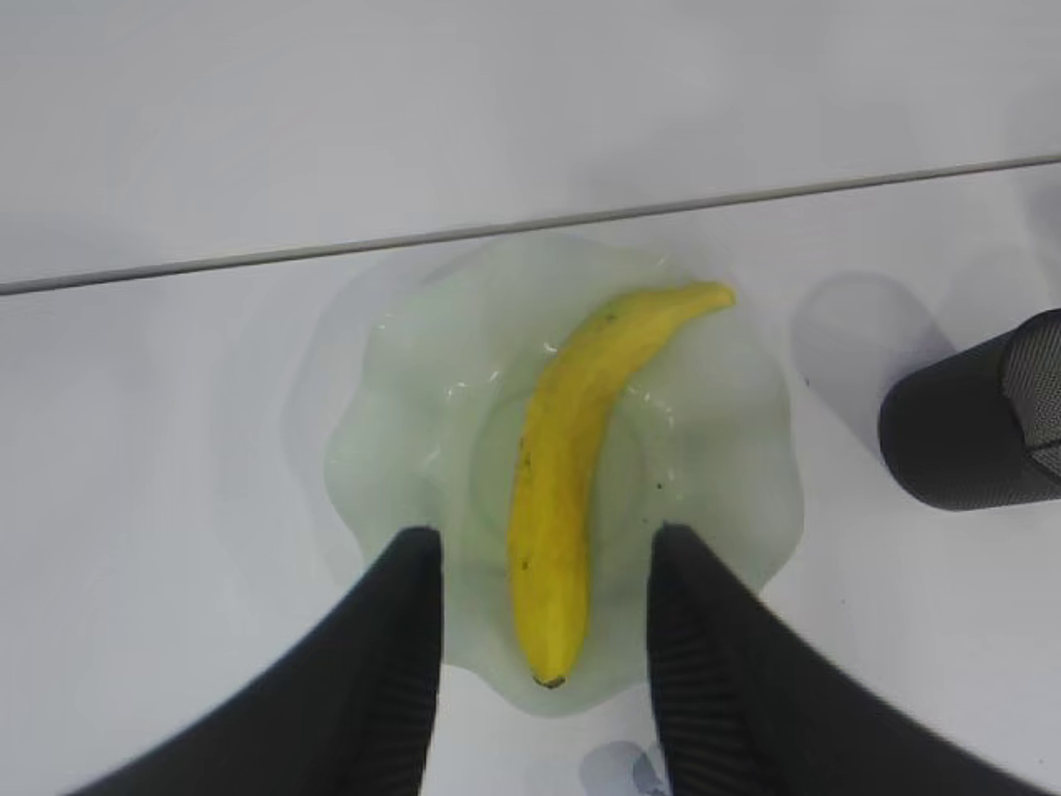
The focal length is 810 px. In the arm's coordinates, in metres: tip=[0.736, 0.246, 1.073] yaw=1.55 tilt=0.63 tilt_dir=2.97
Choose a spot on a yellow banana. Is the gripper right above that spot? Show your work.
Yellow banana: at (574, 475)
Spot straight below the gripper: (471, 582)
Gap right in the image ≈ 0.046 m
Gap up in the image ≈ 0.050 m
Image right, in the arm's axes = (cos(yaw), sin(yaw)) = (cos(1.55), sin(1.55)) = (0.021, 1.000)
Image up, in the arm's axes = (-sin(yaw), cos(yaw)) = (-1.000, 0.021)
Move = gap right · image right + gap up · image up = 0.046 · (0.021, 1.000) + 0.050 · (-1.000, 0.021) = (-0.049, 0.047) m
Target = tip + move = (0.736, 0.246) + (-0.049, 0.047) = (0.687, 0.293) m
Distance to move = √((-0.049)² + 0.047²) = 0.068 m
Lined up (within 0.02 m)? 0.068 ≥ 0.02, so no
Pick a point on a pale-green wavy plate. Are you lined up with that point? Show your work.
Pale-green wavy plate: at (397, 357)
Spot straight below the gripper: (471, 582)
Gap right in the image ≈ -0.040 m
Gap up in the image ≈ 0.104 m
Image right, in the arm's axes = (cos(yaw), sin(yaw)) = (cos(1.55), sin(1.55)) = (0.021, 1.000)
Image up, in the arm's axes = (-sin(yaw), cos(yaw)) = (-1.000, 0.021)
Move = gap right · image right + gap up · image up = -0.040 · (0.021, 1.000) + 0.104 · (-1.000, 0.021) = (-0.105, -0.038) m
Target = tip + move = (0.736, 0.246) + (-0.105, -0.038) = (0.631, 0.208) m
Distance to move = √((-0.105)² + (-0.038)²) = 0.112 m
Lined up (within 0.02 m)? 0.112 ≥ 0.02, so no
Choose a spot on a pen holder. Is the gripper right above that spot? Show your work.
Pen holder: at (978, 441)
Spot straight below the gripper: (471, 582)
Gap right in the image ≈ 0.222 m
Gap up in the image ≈ 0.065 m
Image right, in the arm's axes = (cos(yaw), sin(yaw)) = (cos(1.55), sin(1.55)) = (0.021, 1.000)
Image up, in the arm's axes = (-sin(yaw), cos(yaw)) = (-1.000, 0.021)
Move = gap right · image right + gap up · image up = 0.222 · (0.021, 1.000) + 0.065 · (-1.000, 0.021) = (-0.060, 0.223) m
Target = tip + move = (0.736, 0.246) + (-0.060, 0.223) = (0.676, 0.469) m
Distance to move = √((-0.060)² + 0.223²) = 0.231 m
Lined up (within 0.02 m)? 0.231 ≥ 0.02, so no
